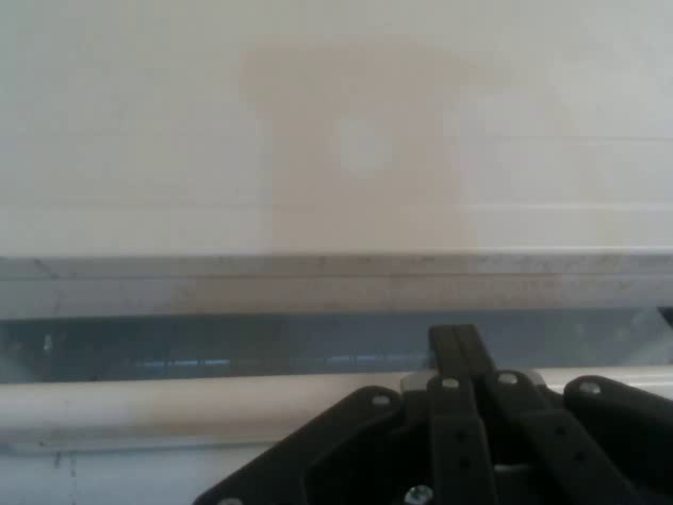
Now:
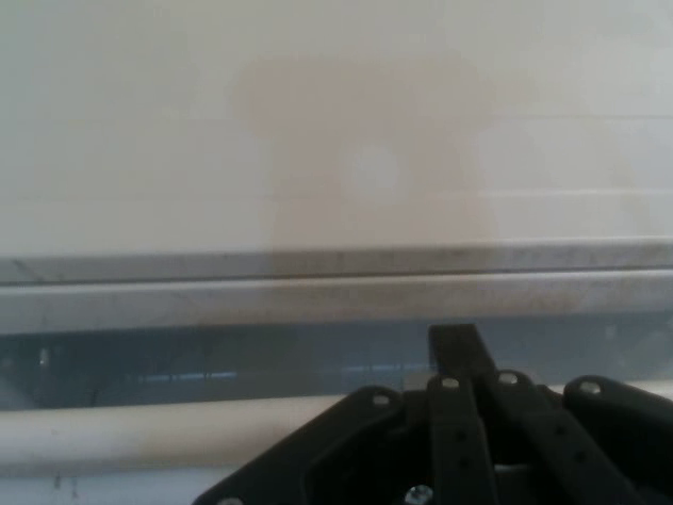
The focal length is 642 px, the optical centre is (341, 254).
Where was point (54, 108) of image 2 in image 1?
[69, 117]
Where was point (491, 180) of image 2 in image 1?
[469, 191]
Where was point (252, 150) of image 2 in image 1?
[250, 159]
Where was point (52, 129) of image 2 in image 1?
[67, 137]
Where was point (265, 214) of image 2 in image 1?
[261, 220]
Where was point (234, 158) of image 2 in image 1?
[233, 166]
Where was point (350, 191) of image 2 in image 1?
[339, 199]
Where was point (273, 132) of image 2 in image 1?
[269, 142]
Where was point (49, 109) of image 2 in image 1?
[64, 118]
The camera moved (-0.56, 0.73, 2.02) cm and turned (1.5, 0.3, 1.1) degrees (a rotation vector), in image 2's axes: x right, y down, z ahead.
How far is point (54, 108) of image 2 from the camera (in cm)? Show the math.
In image 1: (69, 117)
Lens distortion: small
With the camera's turn undone = (69, 117) rotated by (-1.5, -0.3, -1.1) degrees = (64, 139)
Shift in y = 139 − 108 = 31 px
Pixels from centre = 139 − 254 = -115 px
Depth = (focal length × move down − pixels from centre × move ahead) ÷ shift = (642 × 0.73 − (-115) × 2.02) ÷ 31 = (468.66 − (-232.3)) ÷ 31 = 700.96 ÷ 31 = 22.6 cm
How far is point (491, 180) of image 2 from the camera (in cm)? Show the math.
In image 1: (469, 191)
Lens distortion: small
With the camera's turn undone = (469, 191) rotated by (-1.5, -0.3, -1.1) degrees = (464, 206)
Shift in x = 464 − 491 = -27 px
Pixels from centre = 464 − 341 = 123 px
Depth = (focal length × move right − pixels from centre × move ahead) ÷ shift = (642 × (-0.56) − 123 × 2.02) ÷ (-27) = (-359.52 − 248.46) ÷ (-27) = -607.98 ÷ (-27) = 22.5 cm
